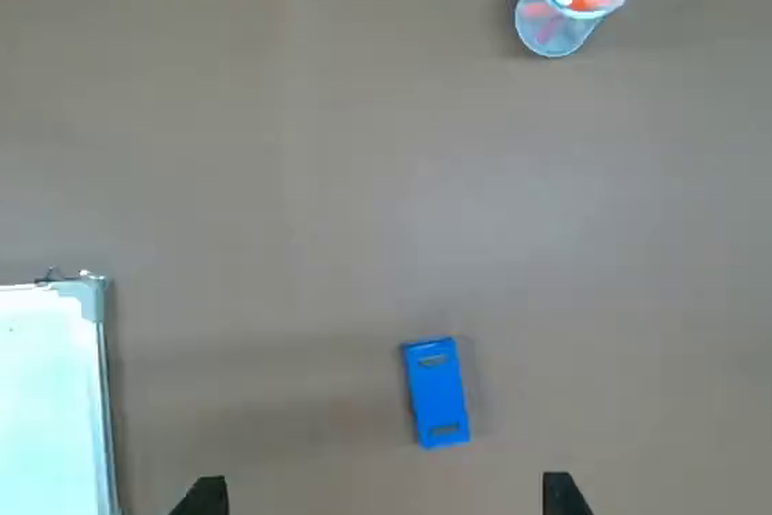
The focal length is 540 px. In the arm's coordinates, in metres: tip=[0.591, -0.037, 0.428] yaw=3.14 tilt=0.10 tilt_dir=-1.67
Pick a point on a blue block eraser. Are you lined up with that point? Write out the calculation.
Blue block eraser: pixel (432, 359)
Where the gripper would land: (409, 333)
Error right in the picture ≈ 0.023 m
Error up in the picture ≈ -0.024 m
Picture right, in the arm's axes = (cos(yaw), sin(yaw)) = (cos(3.14), sin(3.14)) = (-1.000, 0.002)
Picture up, in the arm's axes = (-sin(yaw), cos(yaw)) = (-0.002, -1.000)
Move = error right × picture right + error up × picture up = 0.023 × (-1.000, 0.002) + (-0.024) × (-0.002, -1.000) = (-0.023, 0.024) m
New position = tip + move = (0.591, -0.037) + (-0.023, 0.024) = (0.568, -0.013) m
Length of the move = √((-0.023)² + 0.024²) = 0.033 m
Lined up (within 0.02 m)? 0.033 ≥ 0.02, so no
